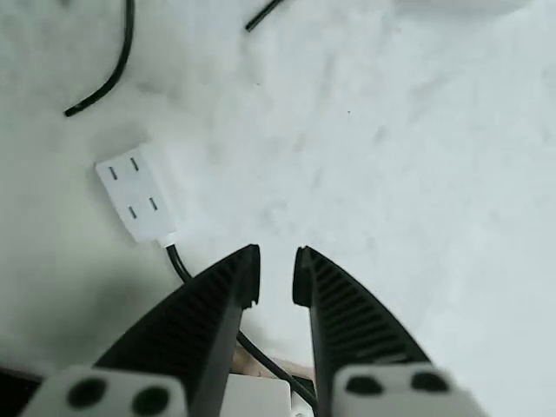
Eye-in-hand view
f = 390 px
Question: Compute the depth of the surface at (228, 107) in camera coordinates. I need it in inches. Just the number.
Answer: 8.3

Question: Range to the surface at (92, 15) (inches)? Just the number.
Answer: 7.9

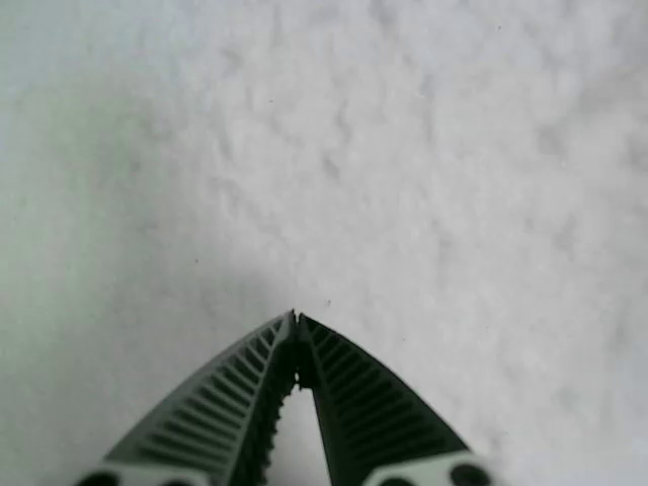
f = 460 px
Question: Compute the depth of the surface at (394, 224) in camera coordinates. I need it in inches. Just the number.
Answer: 5.4

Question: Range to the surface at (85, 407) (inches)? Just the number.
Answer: 6.1

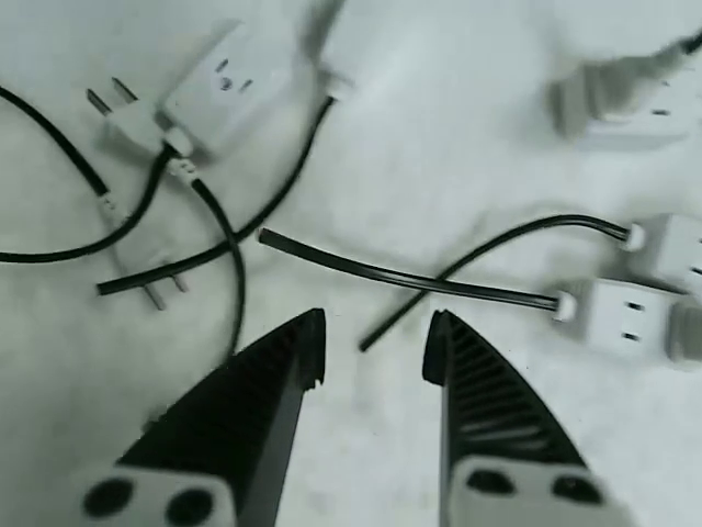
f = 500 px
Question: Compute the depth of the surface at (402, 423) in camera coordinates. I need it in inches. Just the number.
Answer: 8.4

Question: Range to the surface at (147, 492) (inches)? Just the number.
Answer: 2.9

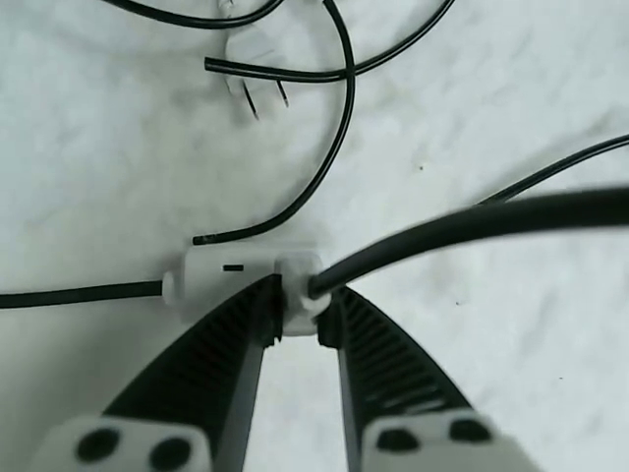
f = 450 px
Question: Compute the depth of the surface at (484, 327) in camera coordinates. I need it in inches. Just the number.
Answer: 6.7

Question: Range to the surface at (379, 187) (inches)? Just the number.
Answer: 6.9

